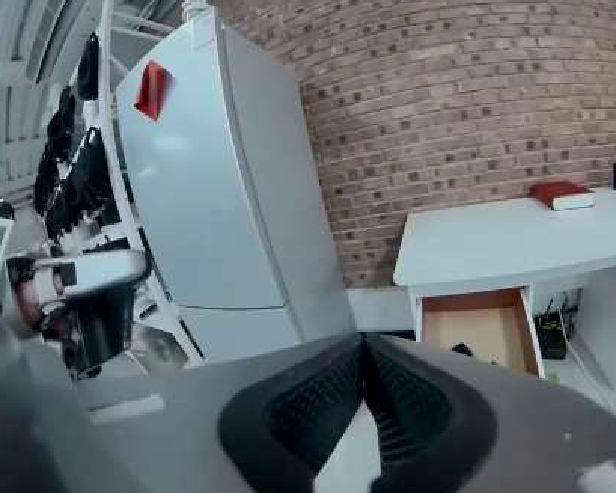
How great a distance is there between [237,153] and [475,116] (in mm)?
944

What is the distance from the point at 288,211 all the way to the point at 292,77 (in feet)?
2.109

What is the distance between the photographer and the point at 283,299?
0.663 m

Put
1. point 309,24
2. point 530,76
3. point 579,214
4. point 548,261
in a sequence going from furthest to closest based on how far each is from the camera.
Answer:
1. point 309,24
2. point 530,76
3. point 579,214
4. point 548,261

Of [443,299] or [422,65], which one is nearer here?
[443,299]

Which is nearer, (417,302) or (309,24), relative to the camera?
(417,302)

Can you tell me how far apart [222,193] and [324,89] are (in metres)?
0.754

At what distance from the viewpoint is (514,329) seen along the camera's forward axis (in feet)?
1.506

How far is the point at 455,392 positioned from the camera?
2.13 inches

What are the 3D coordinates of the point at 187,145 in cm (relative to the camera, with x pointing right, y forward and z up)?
(-33.7, 57.9, 26.2)

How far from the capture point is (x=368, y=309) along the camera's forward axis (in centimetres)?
125.8

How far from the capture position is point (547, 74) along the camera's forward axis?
18.51 inches

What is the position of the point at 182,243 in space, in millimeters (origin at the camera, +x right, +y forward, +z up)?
(-397, 717, 5)

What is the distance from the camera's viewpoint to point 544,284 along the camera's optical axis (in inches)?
27.42

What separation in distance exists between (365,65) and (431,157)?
524 mm

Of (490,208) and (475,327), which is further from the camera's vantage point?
(490,208)

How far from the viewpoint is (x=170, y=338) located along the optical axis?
1.308 metres

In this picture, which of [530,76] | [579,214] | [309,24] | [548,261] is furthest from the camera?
[309,24]

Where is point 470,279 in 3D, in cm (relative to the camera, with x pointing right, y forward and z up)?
(35.2, 41.8, -8.1)

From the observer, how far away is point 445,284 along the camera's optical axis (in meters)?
0.453

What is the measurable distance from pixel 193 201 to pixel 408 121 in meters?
0.887

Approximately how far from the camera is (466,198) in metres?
0.850

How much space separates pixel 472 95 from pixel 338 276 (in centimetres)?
105.7
